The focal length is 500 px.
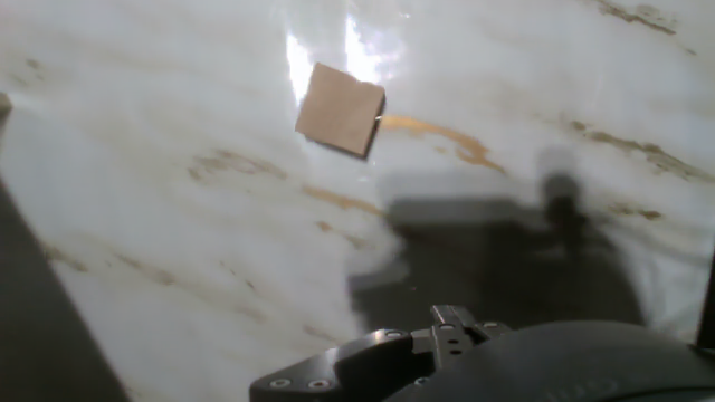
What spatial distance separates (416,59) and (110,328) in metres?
0.32

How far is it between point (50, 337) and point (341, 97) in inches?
12.22

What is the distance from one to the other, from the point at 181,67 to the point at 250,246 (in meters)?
0.15

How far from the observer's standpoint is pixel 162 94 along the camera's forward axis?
0.39 meters

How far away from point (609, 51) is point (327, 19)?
210 mm

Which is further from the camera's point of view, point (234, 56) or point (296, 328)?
point (296, 328)

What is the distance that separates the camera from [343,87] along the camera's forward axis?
33.7cm

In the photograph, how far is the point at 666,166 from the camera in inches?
15.22

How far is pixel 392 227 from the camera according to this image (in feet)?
1.30

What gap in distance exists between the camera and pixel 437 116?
0.39m

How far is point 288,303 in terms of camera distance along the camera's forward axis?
15.98 inches

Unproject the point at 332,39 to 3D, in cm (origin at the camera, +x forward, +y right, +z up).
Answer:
(37.9, -2.4, 12.2)

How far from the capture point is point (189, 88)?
1.265 feet

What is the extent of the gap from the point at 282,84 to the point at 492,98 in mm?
159

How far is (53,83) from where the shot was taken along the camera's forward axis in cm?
38.7

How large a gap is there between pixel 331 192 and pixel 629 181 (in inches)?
9.02

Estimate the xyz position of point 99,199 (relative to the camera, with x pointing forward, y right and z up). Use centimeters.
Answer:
(39.8, -20.7, 0.3)

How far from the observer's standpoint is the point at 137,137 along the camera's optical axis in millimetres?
391

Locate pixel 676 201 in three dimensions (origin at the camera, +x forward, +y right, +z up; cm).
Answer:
(39.0, 24.0, 0.1)
